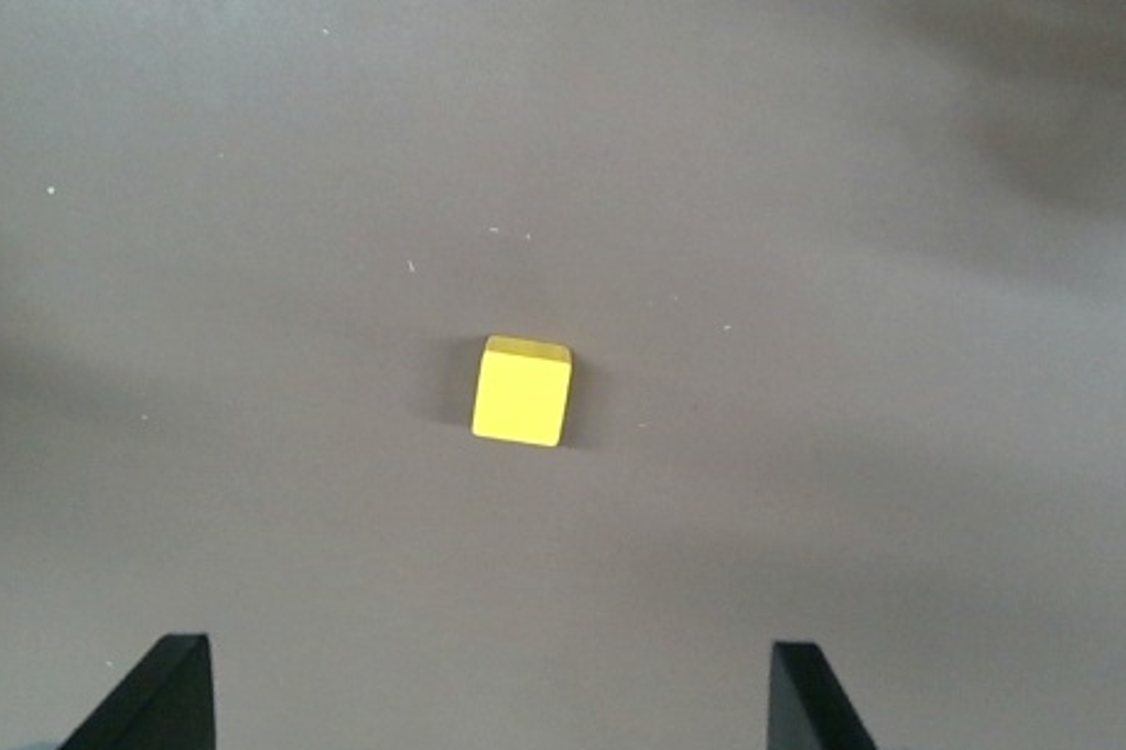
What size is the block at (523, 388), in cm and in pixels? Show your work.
Real size ≈ 5.9 cm
Edges: (515, 441), (531, 339)
Apparent size = sqrt((531 - 515)^2 + (441 - 339)^2) = 103 px
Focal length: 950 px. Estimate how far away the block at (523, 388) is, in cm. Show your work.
Distance = focal length * real size / apparent size = 950 * 5.9 / 103 = 54.4 cm
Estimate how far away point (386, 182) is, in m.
0.558
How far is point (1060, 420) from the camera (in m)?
0.578
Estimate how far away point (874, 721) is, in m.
0.616
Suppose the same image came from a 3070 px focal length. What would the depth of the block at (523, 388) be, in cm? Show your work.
Distance = focal length * real size / apparent size = 3070 * 5.9 / 103 = 175.9 cm
